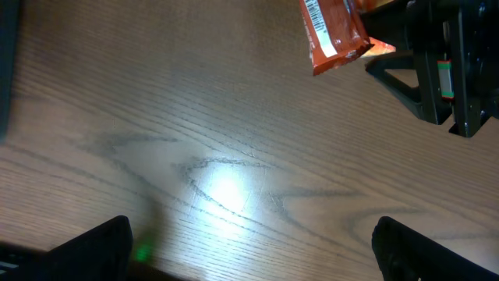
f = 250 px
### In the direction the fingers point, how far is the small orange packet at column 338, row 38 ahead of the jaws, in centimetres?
11.5cm

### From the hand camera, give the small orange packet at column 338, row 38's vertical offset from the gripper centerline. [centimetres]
5.9cm up

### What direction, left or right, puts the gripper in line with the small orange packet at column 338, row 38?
right

